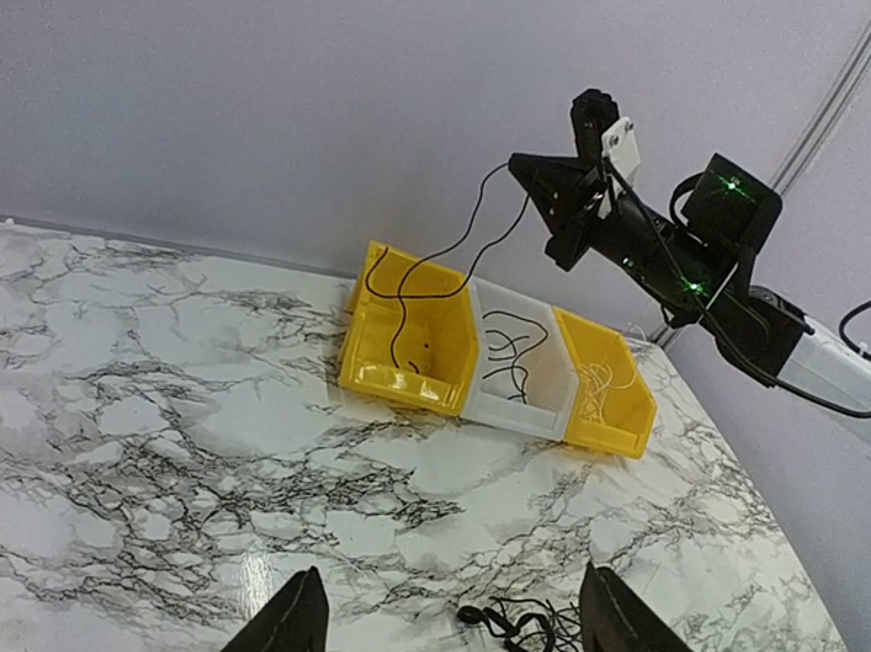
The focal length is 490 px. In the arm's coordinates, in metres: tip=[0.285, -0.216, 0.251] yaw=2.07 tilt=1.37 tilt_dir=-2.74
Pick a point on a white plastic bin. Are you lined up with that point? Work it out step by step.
White plastic bin: pixel (495, 399)
Going straight down, the gripper lands: below the image
Offset right in the image: about 0.142 m
Offset up in the image: about 0.303 m
Image right, in the arm's axes = (cos(yaw), sin(yaw)) = (cos(2.07), sin(2.07)) = (-0.479, 0.878)
Image up, in the arm's axes = (-sin(yaw), cos(yaw)) = (-0.878, -0.479)
Move = offset right * image right + offset up * image up = 0.142 * (-0.479, 0.878) + 0.303 * (-0.878, -0.479) = (-0.334, -0.020) m
Target = tip + move = (0.285, -0.216) + (-0.334, -0.020) = (-0.049, -0.236) m
Distance to move = sqrt((-0.334)^2 + (-0.020)^2) = 0.335 m
Lined up (within 0.02 m)? 0.335 >= 0.02, so no
